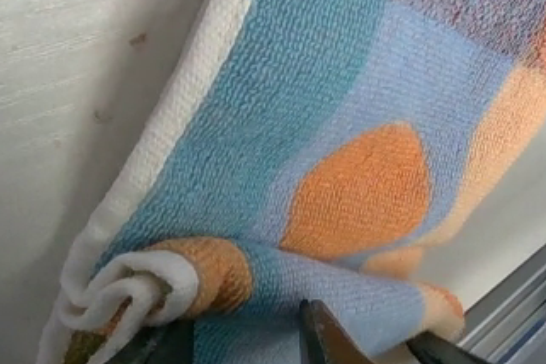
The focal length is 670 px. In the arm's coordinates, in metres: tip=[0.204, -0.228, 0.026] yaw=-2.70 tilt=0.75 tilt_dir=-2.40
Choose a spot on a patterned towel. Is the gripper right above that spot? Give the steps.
Patterned towel: pixel (405, 5)
Going straight down, the gripper lands at: (246, 307)
Gap right in the image: about 0.042 m
Gap up in the image: about 0.059 m
Image right, in the arm's axes = (cos(yaw), sin(yaw)) = (cos(-2.70), sin(-2.70)) = (-0.904, -0.427)
Image up, in the arm's axes = (-sin(yaw), cos(yaw)) = (0.427, -0.904)
Move = gap right * image right + gap up * image up = 0.042 * (-0.904, -0.427) + 0.059 * (0.427, -0.904) = (-0.013, -0.071) m
Goal = tip + move = (0.204, -0.228) + (-0.013, -0.071) = (0.191, -0.299) m
Length of the move = sqrt((-0.013)^2 + (-0.071)^2) = 0.072 m
Lined up (within 0.02 m)? 0.072 >= 0.02, so no
